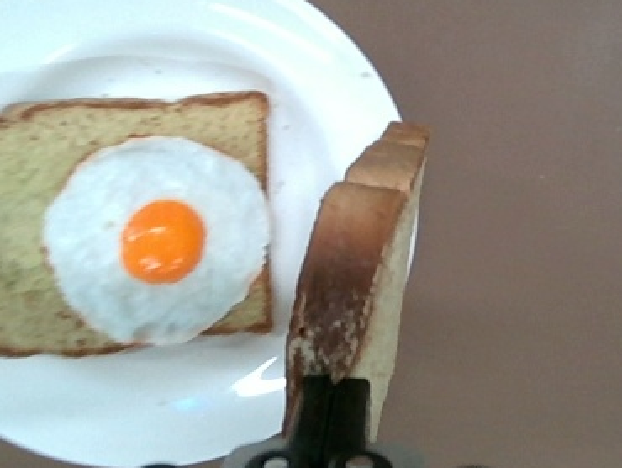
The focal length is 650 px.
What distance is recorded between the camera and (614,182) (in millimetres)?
366

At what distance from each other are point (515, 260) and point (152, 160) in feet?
0.677

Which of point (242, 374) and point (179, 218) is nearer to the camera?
point (179, 218)

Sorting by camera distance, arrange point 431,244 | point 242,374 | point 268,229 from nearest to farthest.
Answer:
point 268,229
point 242,374
point 431,244

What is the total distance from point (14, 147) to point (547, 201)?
26.8 centimetres

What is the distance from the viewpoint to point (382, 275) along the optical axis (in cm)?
15.7

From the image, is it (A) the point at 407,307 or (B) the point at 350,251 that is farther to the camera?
(A) the point at 407,307

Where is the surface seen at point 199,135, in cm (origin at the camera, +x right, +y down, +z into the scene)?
(-4.8, -4.3, 28.8)

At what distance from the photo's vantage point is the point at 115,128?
0.905 ft

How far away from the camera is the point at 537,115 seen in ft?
1.138

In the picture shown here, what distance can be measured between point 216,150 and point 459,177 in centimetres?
13.5

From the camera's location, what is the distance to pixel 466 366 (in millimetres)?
372

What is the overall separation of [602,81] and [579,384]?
18.4cm

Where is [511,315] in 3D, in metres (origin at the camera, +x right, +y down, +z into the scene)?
(0.116, 0.047, 0.371)

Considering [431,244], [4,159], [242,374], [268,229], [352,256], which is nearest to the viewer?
[352,256]

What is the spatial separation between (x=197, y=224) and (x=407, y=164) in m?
0.128

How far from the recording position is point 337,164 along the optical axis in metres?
0.311

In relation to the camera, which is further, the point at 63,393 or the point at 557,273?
the point at 557,273

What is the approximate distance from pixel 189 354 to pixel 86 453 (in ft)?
0.199

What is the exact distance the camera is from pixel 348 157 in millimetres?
308

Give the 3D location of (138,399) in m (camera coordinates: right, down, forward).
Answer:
(-0.079, 0.076, 0.318)

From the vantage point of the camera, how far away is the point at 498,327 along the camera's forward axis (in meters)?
0.371

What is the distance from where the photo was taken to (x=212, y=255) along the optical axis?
28.9 cm
